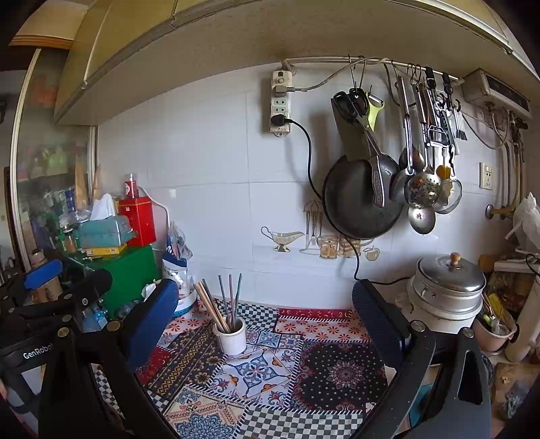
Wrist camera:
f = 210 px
The camera is separated from the spot at column 331, row 299 by 0.647 meters.
Judging by eye, the spot at column 146, row 128 is 0.699 meters from the camera.
The spot at column 296, row 251 sits 0.645 meters from the camera.
The spot at column 140, row 243 has a depth from the camera of 0.721 meters.
The distance from the camera to the spot at column 311, row 108 is 0.527 meters.
The spot at column 413, row 165 sits 0.411 meters from the camera.
The spot at column 121, row 179 has a depth from the camera of 0.800 meters.
The segment joining the spot at column 146, row 128 and the spot at column 413, row 165 has a length of 0.940 meters.
